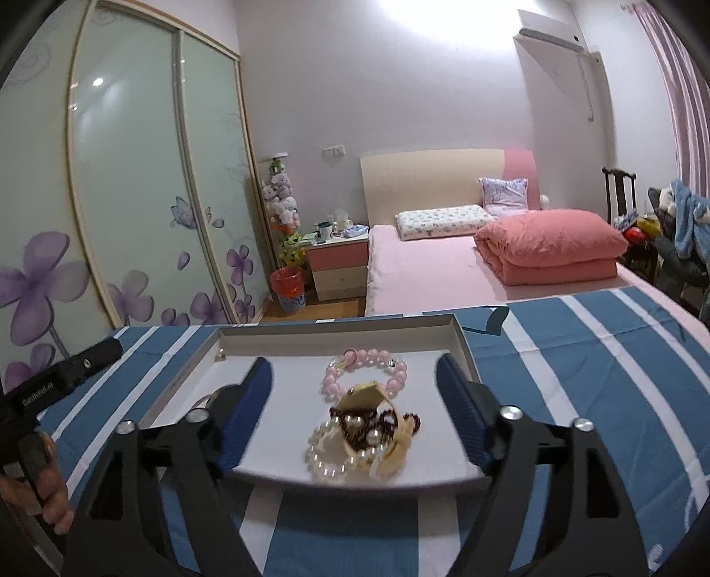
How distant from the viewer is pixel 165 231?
1.110 meters

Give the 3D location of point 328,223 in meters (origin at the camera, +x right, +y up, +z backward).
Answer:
(-0.204, 0.503, -2.094)

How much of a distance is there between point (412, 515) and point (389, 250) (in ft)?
4.955

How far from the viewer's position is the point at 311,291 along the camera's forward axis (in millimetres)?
2213

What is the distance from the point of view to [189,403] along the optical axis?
0.867ft

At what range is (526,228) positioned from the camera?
96.7cm

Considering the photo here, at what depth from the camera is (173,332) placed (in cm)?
44.1

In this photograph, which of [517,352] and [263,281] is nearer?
[517,352]

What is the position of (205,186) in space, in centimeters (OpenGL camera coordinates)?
(-90.4, 61.4, -140.4)

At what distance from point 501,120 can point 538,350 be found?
7.381 ft

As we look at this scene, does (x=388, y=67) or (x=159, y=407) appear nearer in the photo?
(x=159, y=407)

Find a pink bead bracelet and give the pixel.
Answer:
(366, 370)

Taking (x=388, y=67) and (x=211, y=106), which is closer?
(x=211, y=106)

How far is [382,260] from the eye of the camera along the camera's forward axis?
4.802 feet

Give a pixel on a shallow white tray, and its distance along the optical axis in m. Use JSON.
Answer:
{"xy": [460, 345], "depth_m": 0.278}

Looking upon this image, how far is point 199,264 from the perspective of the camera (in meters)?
1.370

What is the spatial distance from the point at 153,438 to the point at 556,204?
2.739 m

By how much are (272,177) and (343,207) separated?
0.609 metres

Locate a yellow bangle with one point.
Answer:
(368, 433)

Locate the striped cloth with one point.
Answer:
(598, 354)

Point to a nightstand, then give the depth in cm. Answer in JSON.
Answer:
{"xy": [339, 266], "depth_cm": 197.9}

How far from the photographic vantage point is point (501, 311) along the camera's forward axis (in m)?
0.349

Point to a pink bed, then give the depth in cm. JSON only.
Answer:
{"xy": [444, 270], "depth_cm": 124.1}
